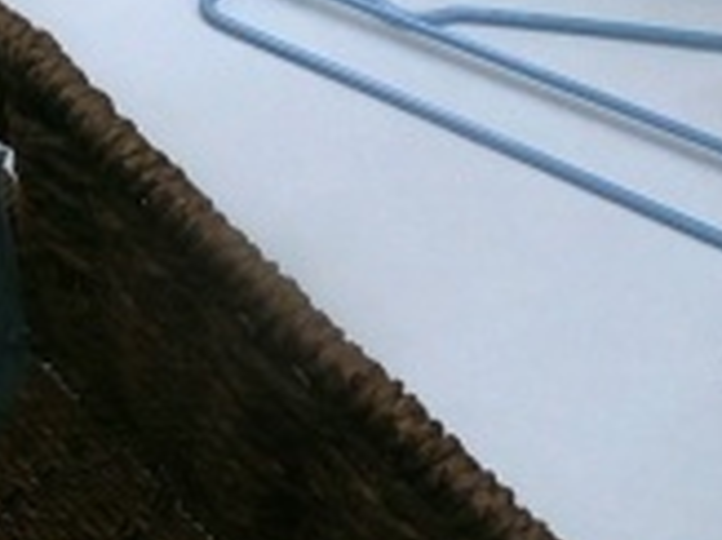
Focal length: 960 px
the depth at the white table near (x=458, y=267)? 11.1 in
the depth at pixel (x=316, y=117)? 11.9 in
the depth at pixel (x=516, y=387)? 10.3 in
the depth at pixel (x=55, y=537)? 8.5 in
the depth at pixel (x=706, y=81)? 13.6 in
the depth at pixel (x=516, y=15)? 13.4 in
